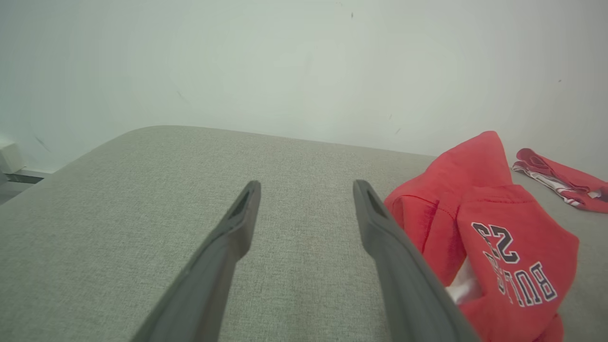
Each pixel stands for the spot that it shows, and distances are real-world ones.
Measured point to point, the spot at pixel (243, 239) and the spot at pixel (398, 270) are 2.1in apart.
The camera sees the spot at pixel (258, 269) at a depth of 7.9in.
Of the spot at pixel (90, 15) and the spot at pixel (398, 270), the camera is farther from the spot at pixel (90, 15).
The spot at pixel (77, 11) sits 19.1in from the camera.
